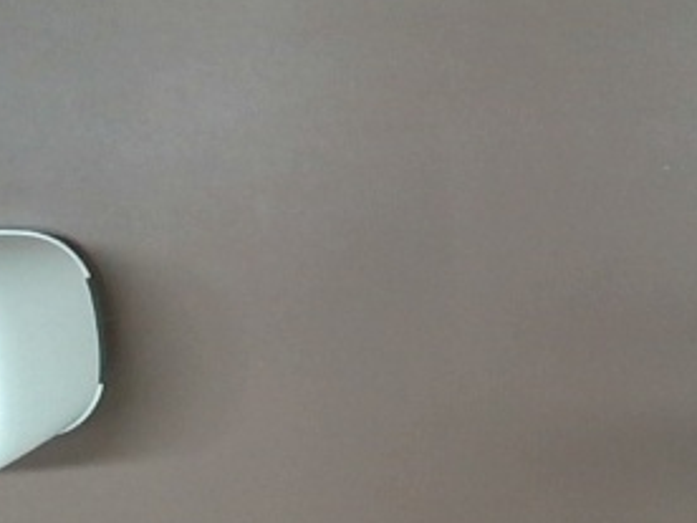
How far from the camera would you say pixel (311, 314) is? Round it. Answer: 0.65 m.
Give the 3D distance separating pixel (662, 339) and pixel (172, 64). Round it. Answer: 0.37 m.
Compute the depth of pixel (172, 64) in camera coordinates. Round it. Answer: 0.65 m.
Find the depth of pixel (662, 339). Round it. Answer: 0.63 m.
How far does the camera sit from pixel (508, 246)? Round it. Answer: 0.64 m.
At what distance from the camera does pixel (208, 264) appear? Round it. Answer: 0.65 m.
